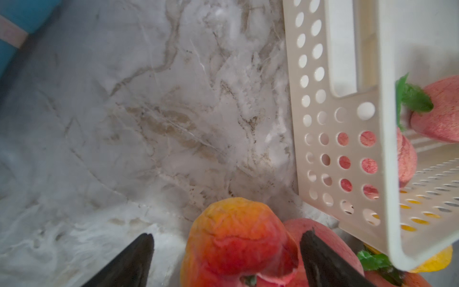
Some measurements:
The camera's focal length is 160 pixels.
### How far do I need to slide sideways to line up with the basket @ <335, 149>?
2.9 inches to the right.

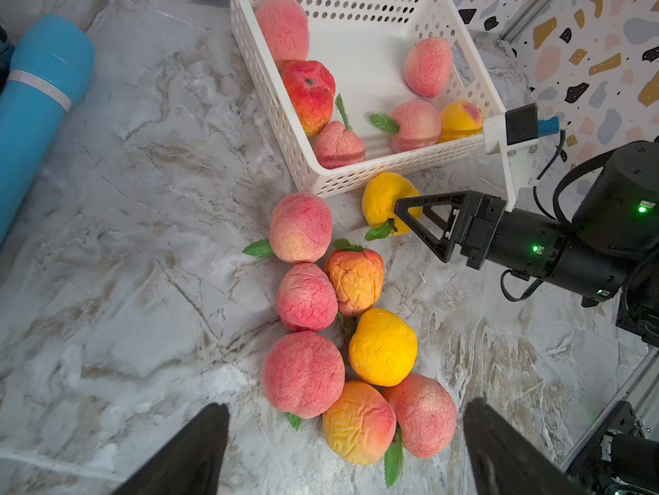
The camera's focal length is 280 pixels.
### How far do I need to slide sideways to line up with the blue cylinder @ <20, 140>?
10.0 inches to the left.

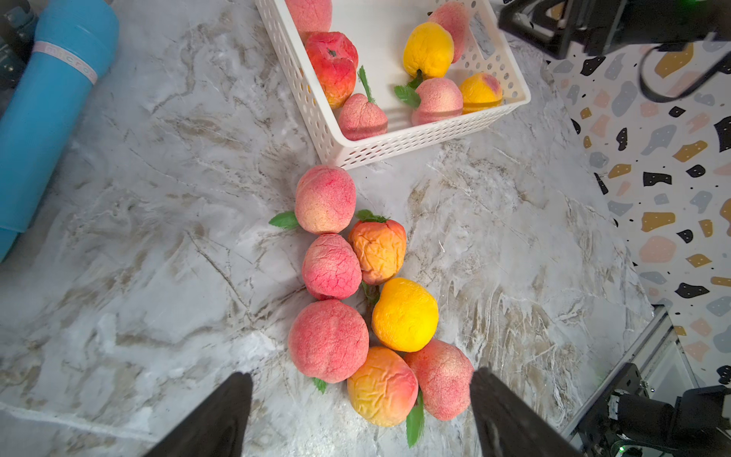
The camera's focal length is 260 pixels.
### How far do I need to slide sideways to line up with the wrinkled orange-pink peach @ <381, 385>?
0.7 inches to the right.

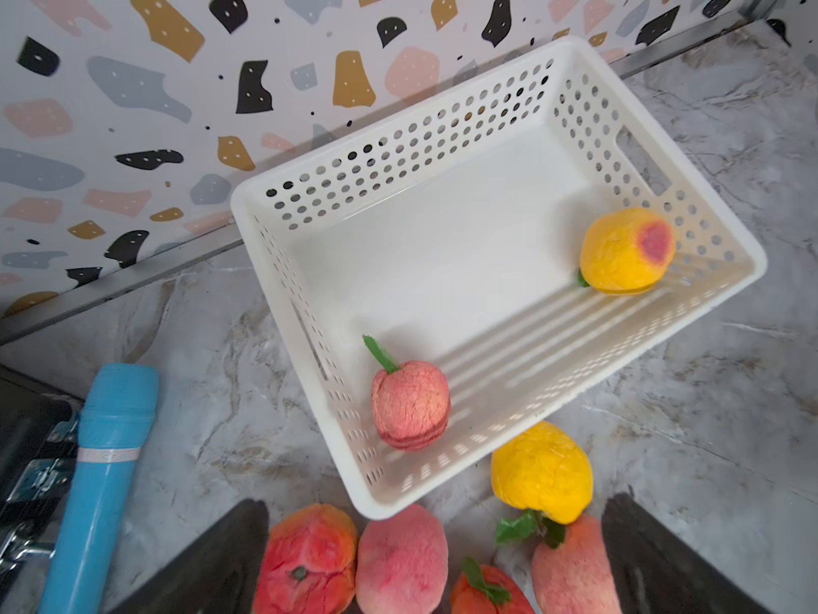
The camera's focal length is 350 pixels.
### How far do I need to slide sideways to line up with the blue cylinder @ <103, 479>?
9.7 inches to the left.

